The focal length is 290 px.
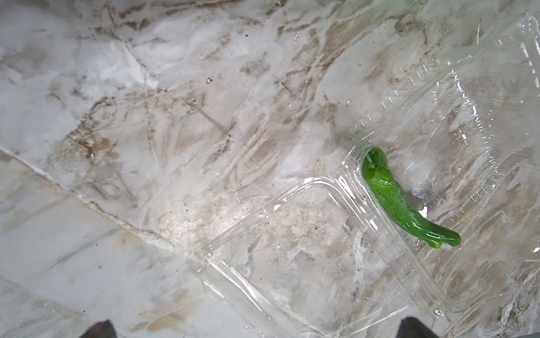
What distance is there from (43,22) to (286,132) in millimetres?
162

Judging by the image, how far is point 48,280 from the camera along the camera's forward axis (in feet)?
0.689

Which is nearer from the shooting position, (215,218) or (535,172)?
(215,218)

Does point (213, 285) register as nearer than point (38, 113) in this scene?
No

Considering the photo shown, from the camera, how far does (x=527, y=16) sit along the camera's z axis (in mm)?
234

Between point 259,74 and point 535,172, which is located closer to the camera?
point 259,74

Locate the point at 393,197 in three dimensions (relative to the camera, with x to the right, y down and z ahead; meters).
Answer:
(0.095, 0.021, 0.234)

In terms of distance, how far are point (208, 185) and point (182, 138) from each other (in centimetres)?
3.8

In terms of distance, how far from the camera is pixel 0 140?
17.7cm

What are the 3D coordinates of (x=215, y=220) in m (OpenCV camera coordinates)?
(-0.043, 0.037, 0.226)

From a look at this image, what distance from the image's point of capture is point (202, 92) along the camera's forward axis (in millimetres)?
196

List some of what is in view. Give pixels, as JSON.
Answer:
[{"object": "open clear container", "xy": [303, 257]}]

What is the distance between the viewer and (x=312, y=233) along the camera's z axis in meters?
0.250

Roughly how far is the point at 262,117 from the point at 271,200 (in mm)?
62

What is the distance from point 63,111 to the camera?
0.180 m

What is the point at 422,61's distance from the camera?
226mm

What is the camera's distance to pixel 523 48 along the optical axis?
9.54 inches

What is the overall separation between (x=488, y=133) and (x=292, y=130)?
17.6cm
